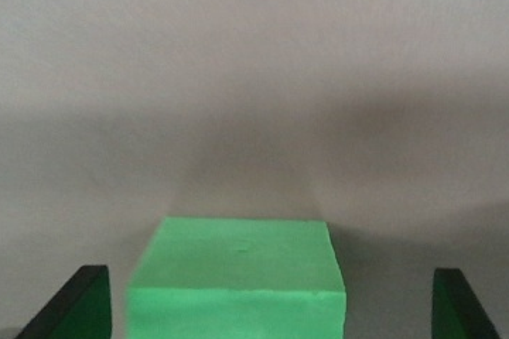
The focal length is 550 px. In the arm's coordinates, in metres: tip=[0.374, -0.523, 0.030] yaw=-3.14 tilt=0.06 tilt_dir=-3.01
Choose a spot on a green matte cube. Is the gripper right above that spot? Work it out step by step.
Green matte cube: at (238, 326)
Going straight down, the gripper lands at: (271, 299)
Gap right in the image ≈ -0.008 m
Gap up in the image ≈ 0.004 m
Image right, in the arm's axes = (cos(yaw), sin(yaw)) = (cos(-3.14), sin(-3.14)) = (-1.000, -0.002)
Image up, in the arm's axes = (-sin(yaw), cos(yaw)) = (0.002, -1.000)
Move = gap right × image right + gap up × image up = -0.008 × (-1.000, -0.002) + 0.004 × (0.002, -1.000) = (0.008, -0.004) m
Target = tip + move = (0.374, -0.523) + (0.008, -0.004) = (0.382, -0.527) m
Distance to move = √(0.008² + (-0.004)²) = 0.009 m
Lined up (within 0.02 m)? 0.009 < 0.02, so yes
